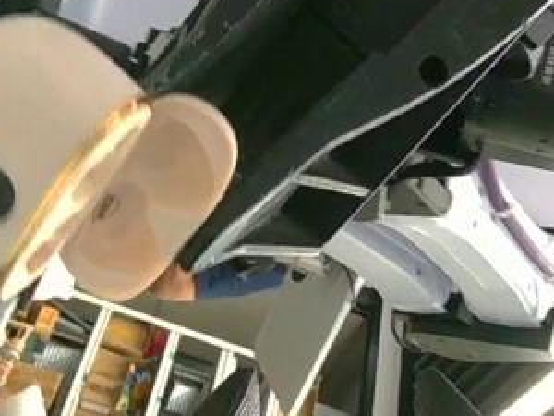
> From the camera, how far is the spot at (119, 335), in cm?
The camera is 446.4 centimetres from the spot at (119, 335).
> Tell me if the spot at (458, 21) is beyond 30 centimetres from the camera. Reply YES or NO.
NO
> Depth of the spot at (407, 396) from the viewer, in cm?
The spot at (407, 396) sits about 533.9 centimetres away.
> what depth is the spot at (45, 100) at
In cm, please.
13.8 centimetres.
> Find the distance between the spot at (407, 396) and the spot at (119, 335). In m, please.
About 2.058 metres, straight-line.
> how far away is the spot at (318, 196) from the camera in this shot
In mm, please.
It's 231 millimetres away.
